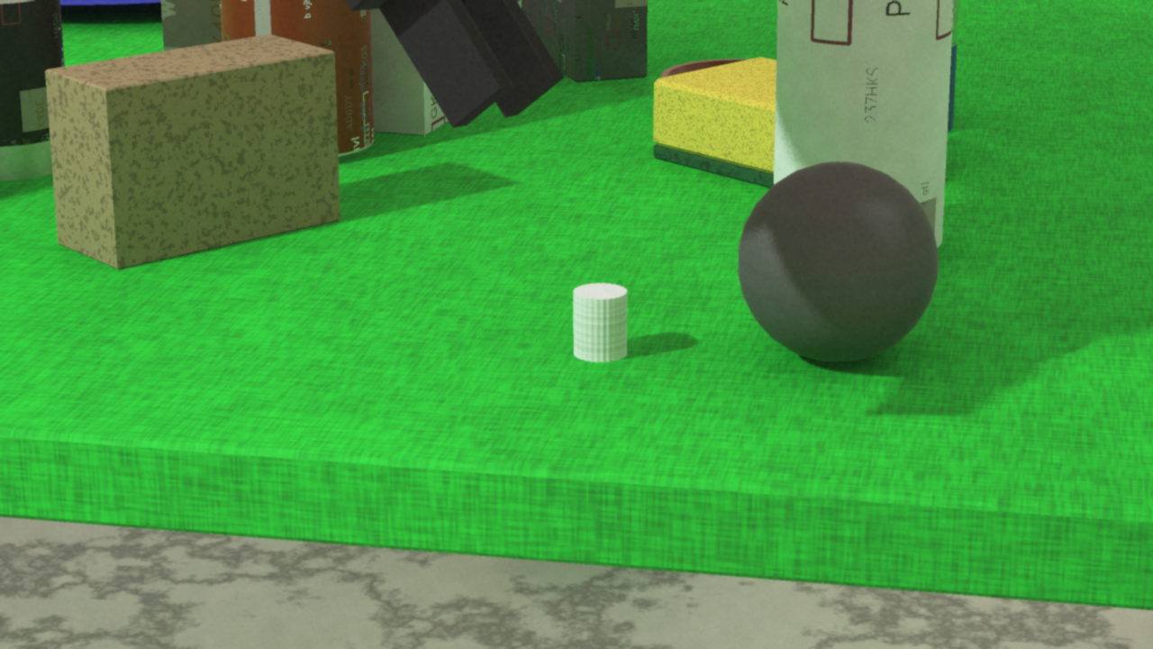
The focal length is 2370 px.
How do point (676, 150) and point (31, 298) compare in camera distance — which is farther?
point (676, 150)

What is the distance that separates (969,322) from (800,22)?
128 mm

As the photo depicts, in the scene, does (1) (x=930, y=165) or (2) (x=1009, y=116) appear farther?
(2) (x=1009, y=116)

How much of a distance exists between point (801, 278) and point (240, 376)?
18.8 cm

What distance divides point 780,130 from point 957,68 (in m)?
0.36

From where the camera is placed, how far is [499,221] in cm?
96.1

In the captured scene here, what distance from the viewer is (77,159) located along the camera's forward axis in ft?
2.97

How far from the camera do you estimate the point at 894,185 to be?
0.78 meters

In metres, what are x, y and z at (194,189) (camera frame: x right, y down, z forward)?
(-0.147, -0.052, 0.912)

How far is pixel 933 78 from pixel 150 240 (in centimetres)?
30.1

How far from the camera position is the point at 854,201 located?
0.76 metres

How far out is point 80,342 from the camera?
0.82 meters

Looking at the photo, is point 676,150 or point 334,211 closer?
point 334,211

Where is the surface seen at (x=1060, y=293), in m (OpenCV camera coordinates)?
(0.177, -0.011, 0.868)

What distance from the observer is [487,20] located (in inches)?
27.06

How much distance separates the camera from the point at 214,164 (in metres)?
0.92

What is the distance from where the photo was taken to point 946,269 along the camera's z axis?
0.90 m
